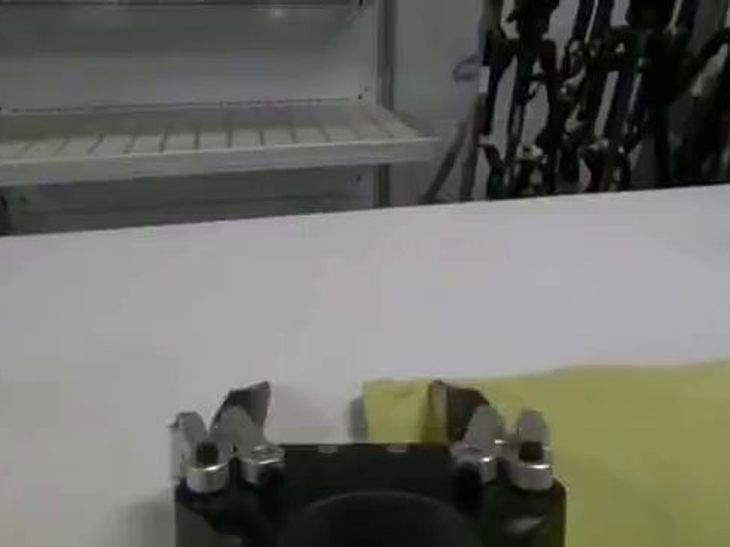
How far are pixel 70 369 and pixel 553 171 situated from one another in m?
0.956

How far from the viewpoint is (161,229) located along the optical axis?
382 millimetres

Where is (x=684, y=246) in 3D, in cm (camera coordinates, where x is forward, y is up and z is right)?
(39.3, 2.1, 24.2)

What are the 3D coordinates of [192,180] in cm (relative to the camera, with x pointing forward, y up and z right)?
(111.2, 21.6, -40.2)

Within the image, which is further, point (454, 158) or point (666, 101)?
point (666, 101)

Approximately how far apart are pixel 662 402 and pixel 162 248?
32.1 cm

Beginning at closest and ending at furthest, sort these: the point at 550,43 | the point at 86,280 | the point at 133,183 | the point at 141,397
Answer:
1. the point at 141,397
2. the point at 86,280
3. the point at 550,43
4. the point at 133,183

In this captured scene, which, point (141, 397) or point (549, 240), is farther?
point (549, 240)

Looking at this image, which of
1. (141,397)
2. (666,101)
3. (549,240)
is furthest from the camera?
(666,101)

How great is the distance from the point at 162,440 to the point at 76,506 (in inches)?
1.55

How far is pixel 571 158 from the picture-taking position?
3.712 ft

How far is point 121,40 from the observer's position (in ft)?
3.212

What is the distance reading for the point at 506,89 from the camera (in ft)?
3.543

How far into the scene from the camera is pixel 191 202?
1.142 meters

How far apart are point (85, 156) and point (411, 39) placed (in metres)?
0.636

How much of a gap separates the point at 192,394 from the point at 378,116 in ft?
2.890

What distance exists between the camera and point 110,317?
0.277m

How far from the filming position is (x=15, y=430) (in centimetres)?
20.2

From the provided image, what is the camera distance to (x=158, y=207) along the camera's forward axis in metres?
1.124

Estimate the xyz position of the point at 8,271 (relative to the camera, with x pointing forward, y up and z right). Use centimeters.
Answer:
(31.7, 0.2, -24.7)

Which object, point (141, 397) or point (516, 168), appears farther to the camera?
point (516, 168)

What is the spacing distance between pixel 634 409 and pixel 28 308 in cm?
33.4

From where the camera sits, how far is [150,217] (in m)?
1.131
